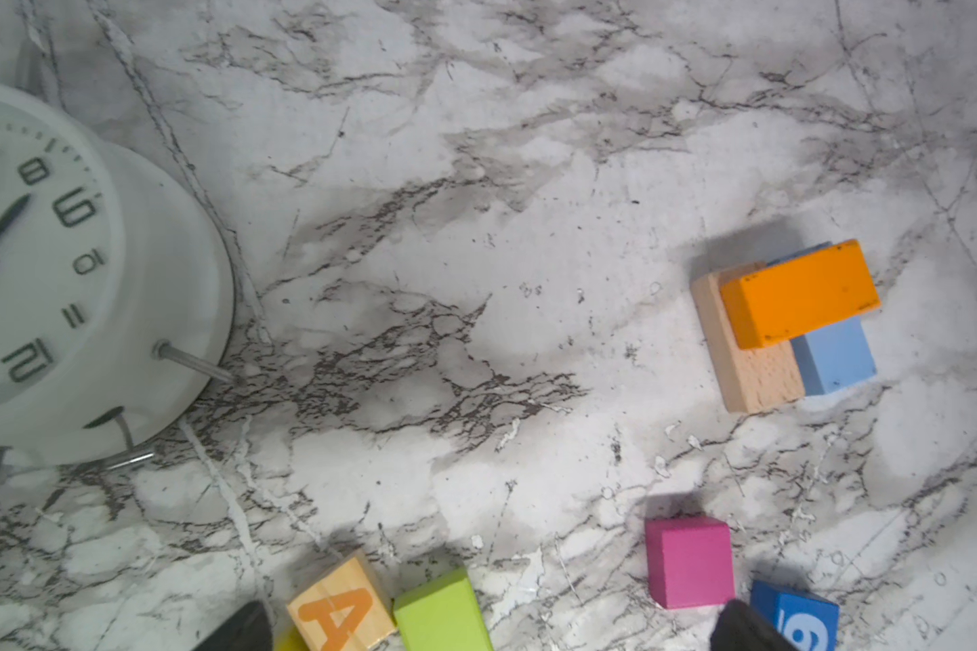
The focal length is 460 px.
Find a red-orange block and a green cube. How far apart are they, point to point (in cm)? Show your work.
Red-orange block: pixel (815, 289), depth ≈ 18.6 cm
Green cube: pixel (435, 611), depth ≈ 17.1 cm
Difference in the image plane ≈ 19.1 cm
Depth difference = 18.6 - 17.1 = 1.5 cm
Distance = √(difference in the image plane² + depth difference²) = √(19.1² + 1.5²) = 19.2 cm
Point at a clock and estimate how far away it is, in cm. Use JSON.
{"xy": [19, 255], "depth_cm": 13.9}
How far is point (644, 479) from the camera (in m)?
0.200
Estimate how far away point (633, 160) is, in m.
0.214
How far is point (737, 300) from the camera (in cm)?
18.8
